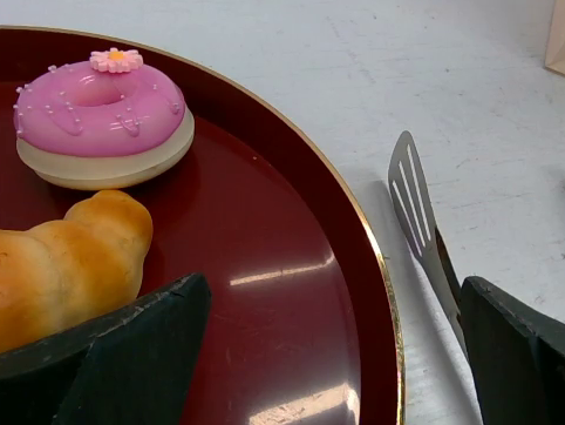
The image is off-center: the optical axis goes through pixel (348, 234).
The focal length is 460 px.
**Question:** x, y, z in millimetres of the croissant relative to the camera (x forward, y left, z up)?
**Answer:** 136, 86, -12

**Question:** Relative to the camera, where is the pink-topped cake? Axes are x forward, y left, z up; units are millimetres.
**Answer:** 177, 95, 43

